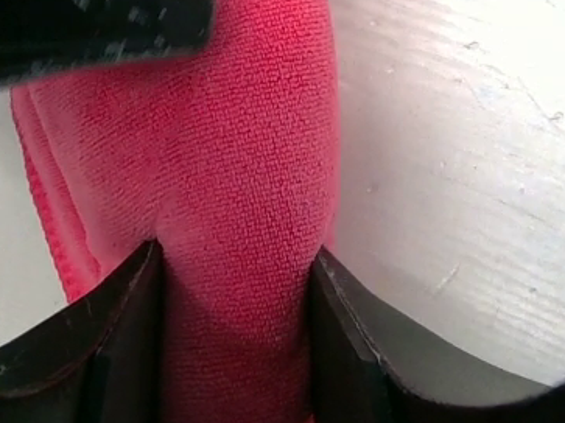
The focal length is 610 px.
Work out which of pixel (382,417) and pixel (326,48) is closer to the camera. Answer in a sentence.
Pixel (382,417) and pixel (326,48) differ in depth, and the closer of them is pixel (382,417).
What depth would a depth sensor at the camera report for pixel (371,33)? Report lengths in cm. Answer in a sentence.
Looking through the camera, pixel (371,33) is about 17.1 centimeters away.
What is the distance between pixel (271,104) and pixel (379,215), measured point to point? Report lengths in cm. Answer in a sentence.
The vector from pixel (271,104) to pixel (379,215) has a length of 6.8 centimeters.
